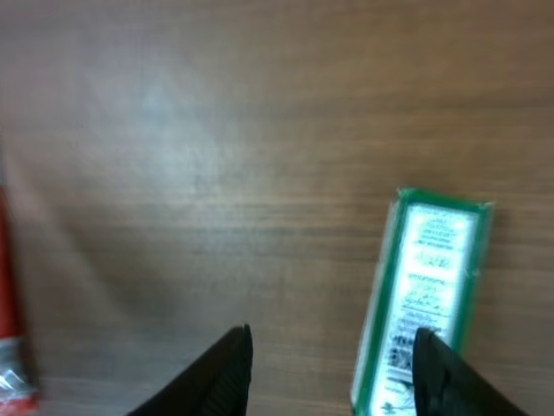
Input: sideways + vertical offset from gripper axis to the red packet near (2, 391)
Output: left: 172mm / down: 97mm
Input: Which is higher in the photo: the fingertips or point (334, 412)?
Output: the fingertips
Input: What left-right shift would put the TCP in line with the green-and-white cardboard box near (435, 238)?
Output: right: 38mm
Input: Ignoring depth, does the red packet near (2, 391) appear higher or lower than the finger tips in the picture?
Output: lower
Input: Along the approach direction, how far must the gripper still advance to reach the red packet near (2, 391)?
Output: 64mm
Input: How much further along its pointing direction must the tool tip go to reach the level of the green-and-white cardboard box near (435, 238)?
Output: 48mm
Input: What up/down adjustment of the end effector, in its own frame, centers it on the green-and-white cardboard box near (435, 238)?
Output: up: 4mm
